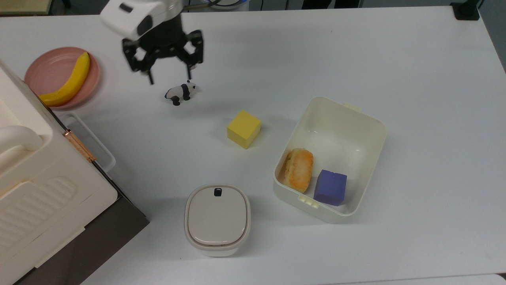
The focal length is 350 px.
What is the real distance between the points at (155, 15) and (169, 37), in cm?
6.4
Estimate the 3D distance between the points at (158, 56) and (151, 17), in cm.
13.4
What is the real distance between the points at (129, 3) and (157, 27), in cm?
5.9
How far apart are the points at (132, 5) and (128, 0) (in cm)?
1.1
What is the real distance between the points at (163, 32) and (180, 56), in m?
0.083
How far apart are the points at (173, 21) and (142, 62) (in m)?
0.136
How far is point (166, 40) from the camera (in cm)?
57.3
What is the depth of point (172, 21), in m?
0.551
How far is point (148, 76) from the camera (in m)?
0.679
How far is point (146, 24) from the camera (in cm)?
50.6
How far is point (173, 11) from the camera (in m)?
0.528
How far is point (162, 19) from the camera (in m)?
0.522
